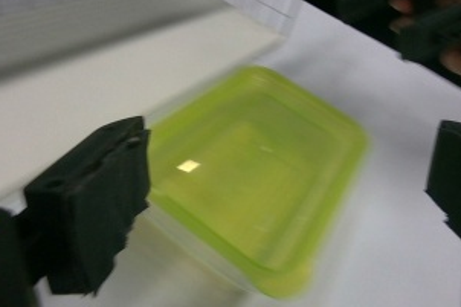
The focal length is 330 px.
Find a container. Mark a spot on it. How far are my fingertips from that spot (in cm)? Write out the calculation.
Where the fingertips would meet: at (286, 145), depth ≈ 11.4 cm
Container: at (255, 173), depth ≈ 24.7 cm
Forward = object depth − fingertip depth = 24.7 − 11.4 = 13.3 cm
Right of the fingertips ≈ -1.1 cm
Down from the fingertips ≈ 2.9 cm
Straight-line distance = √(forward² + right² + down²) = √(13.3² + (-1.1)² + 2.9²) = 13.7 cm
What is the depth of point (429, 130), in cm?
37.2
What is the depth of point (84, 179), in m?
0.064
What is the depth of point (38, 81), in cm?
22.7
